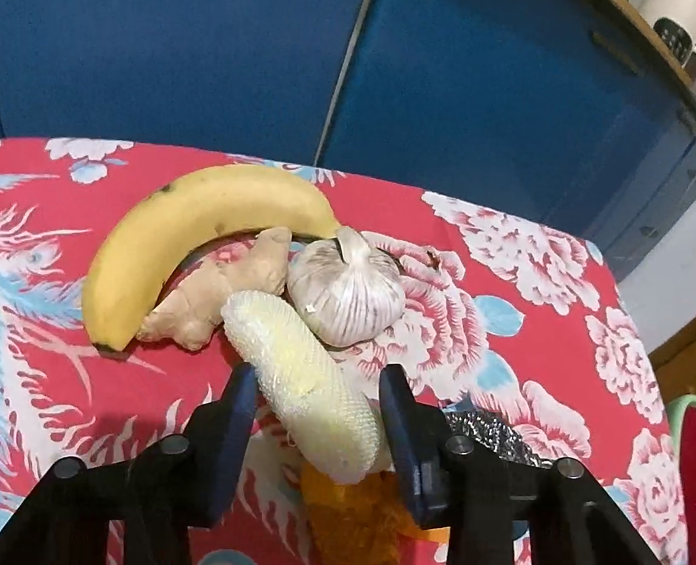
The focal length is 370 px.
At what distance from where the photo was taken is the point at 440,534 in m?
0.129

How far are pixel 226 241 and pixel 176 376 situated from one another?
76 mm

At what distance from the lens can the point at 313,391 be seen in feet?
0.349

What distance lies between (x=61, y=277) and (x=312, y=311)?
12.9cm

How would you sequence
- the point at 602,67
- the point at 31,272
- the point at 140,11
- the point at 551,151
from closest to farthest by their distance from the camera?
the point at 31,272
the point at 140,11
the point at 602,67
the point at 551,151

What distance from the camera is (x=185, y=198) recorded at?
160 mm

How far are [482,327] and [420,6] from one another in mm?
304

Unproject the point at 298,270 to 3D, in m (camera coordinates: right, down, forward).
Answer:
(-0.022, -0.005, 0.164)

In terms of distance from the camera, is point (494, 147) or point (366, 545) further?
point (494, 147)

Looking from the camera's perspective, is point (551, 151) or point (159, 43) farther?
point (551, 151)

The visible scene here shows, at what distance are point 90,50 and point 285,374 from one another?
0.343 metres

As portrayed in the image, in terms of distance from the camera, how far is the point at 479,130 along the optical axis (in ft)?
1.438

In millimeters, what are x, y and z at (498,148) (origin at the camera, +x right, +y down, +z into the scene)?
(214, -186, 473)

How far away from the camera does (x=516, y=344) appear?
0.211 metres

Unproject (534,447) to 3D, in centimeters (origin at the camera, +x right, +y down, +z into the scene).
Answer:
(10.2, 8.9, 17.0)

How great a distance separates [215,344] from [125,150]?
0.165 metres

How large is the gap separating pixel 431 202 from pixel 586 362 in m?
0.165

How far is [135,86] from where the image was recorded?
0.919ft

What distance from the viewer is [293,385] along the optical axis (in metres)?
0.108

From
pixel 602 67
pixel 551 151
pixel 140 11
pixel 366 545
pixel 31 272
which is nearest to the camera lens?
pixel 366 545

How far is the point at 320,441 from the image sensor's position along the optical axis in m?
0.104

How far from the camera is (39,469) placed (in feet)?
0.312

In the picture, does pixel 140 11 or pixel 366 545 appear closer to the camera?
pixel 366 545
